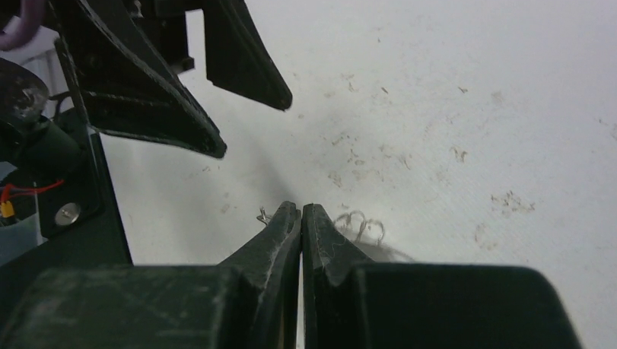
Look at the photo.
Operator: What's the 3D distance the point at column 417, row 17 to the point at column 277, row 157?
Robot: 0.303 metres
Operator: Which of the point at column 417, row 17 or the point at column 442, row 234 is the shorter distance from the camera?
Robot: the point at column 442, row 234
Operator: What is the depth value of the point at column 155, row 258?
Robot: 0.339 metres
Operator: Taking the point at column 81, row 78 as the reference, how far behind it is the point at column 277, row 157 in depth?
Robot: 0.216 metres
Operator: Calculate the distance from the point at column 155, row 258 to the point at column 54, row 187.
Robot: 0.177 metres
